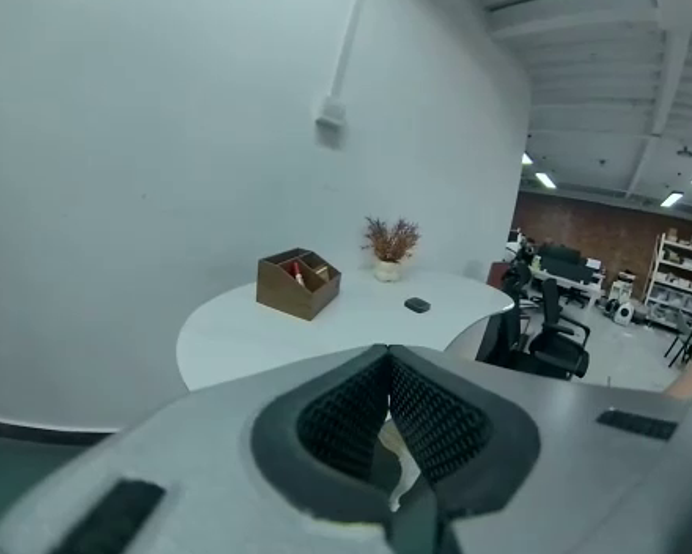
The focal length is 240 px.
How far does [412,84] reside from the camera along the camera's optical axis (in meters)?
0.829

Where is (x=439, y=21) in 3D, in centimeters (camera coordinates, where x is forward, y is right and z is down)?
(72.9, 44.5, -133.0)

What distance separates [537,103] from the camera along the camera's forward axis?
67.65 inches

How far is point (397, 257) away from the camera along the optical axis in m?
0.939

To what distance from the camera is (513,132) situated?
1.452m

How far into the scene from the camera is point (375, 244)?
3.053 ft

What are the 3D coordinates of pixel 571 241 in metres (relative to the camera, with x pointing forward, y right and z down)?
(3.739, 4.879, -0.557)

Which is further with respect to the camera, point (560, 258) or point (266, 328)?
point (560, 258)

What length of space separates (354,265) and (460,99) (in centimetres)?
113.0

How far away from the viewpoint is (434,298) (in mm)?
852

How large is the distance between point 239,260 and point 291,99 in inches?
21.96

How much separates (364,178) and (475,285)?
2.412 feet

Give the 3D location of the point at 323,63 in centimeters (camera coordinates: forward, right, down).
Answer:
(62.7, -11.0, -73.2)

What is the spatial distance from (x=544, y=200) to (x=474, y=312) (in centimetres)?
541.2

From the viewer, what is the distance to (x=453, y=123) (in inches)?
41.45

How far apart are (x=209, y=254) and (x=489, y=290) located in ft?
3.804

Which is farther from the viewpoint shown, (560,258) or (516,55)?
(560,258)

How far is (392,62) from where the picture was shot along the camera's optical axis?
2.419 feet

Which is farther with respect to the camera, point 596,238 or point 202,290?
point 596,238

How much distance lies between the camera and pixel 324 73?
2.122 ft

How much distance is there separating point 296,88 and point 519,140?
81.70 inches

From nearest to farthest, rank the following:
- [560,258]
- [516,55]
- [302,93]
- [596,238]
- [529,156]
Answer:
1. [302,93]
2. [516,55]
3. [529,156]
4. [560,258]
5. [596,238]

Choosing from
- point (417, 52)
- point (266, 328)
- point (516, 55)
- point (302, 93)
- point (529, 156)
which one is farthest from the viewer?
point (529, 156)
